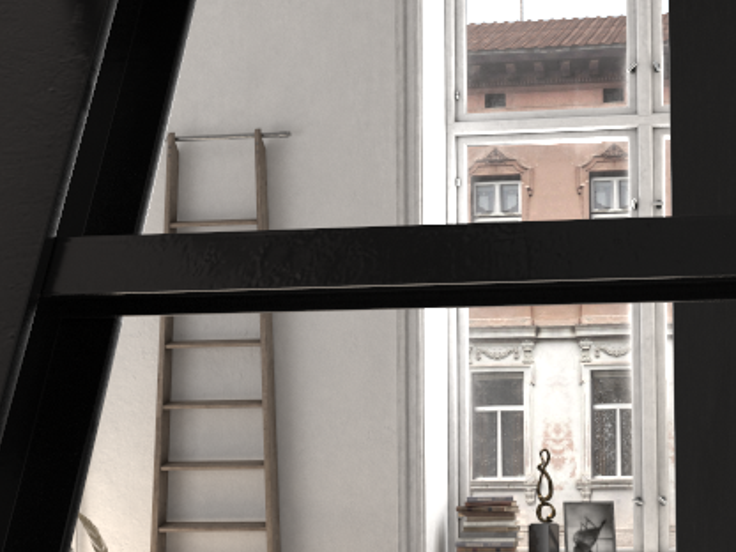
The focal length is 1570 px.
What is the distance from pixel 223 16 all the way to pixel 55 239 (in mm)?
6411

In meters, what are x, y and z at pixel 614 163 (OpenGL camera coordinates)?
(1.10, 0.50, -6.95)

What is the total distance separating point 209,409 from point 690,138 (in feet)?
18.6

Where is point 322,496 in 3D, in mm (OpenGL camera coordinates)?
(-188, -920, -6558)

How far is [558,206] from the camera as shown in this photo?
6.98 meters

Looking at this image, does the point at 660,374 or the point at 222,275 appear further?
the point at 660,374

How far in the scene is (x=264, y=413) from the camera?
21.5ft

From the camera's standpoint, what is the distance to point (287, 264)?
602mm

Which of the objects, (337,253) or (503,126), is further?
(503,126)

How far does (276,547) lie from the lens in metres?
6.52

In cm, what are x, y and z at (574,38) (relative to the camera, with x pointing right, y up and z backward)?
(92, 106, -706)

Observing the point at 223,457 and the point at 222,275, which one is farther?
the point at 223,457

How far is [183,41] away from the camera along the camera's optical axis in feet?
2.56

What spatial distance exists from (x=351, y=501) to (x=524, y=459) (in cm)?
85

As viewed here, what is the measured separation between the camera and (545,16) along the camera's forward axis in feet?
23.3

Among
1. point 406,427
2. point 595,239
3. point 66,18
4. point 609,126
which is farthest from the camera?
point 609,126

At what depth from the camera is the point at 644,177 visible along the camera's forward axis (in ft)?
22.5

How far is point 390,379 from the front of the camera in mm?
6551

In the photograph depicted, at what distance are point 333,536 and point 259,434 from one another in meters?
0.54

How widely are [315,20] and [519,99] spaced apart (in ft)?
3.21

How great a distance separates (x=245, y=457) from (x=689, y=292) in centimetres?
612

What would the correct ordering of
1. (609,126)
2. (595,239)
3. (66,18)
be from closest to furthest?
(595,239) < (66,18) < (609,126)

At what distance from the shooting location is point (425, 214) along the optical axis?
261 inches
